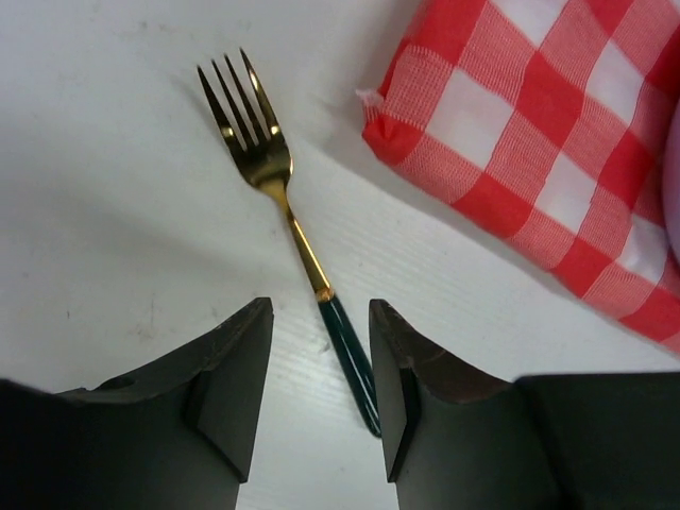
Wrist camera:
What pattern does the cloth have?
The cloth has a checkered pattern.

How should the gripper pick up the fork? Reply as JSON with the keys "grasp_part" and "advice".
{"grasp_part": "handle", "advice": "Close the jaws gently across the narrow handle and keep clear of the tines."}

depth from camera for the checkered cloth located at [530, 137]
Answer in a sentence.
The camera depth at the checkered cloth located at [530, 137] is 16.9 centimetres.

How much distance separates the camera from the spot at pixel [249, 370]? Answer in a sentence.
The spot at pixel [249, 370] appears at a camera distance of 11.2 centimetres.

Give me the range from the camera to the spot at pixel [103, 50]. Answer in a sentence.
The spot at pixel [103, 50] is at a depth of 15.8 centimetres.

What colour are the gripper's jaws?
The gripper's jaws are black.

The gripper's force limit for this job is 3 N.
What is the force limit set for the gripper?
3 N

